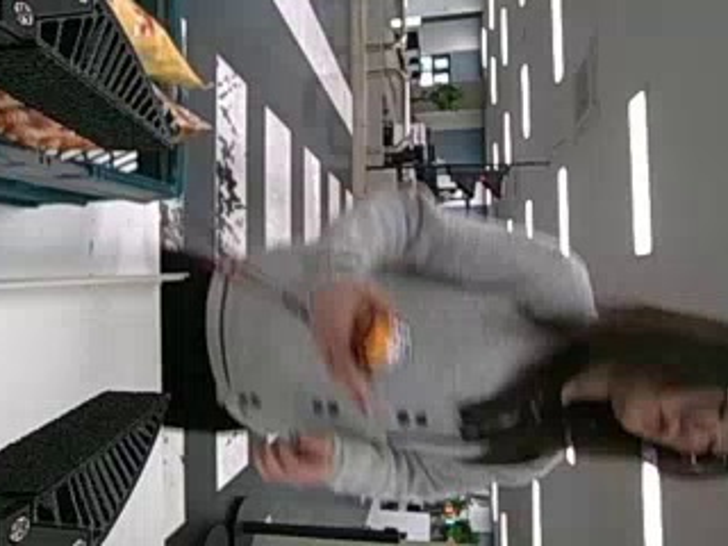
From the camera, how far is pixel [724, 265] in inches? 114.6 in.
Quick one: depth of pixel [720, 280] in inches? 115.8 in.
what's the real distance pixel [487, 55] to pixel [499, 453]
Answer in inches. 427.1 in.
What is the depth value of pixel [535, 265] in inches? 28.9 in.
which is deeper pixel [499, 453] or pixel [487, 55] Pixel [487, 55].
Check whether the distance from the camera to pixel [387, 467] is below 60 in. Return a boolean. True
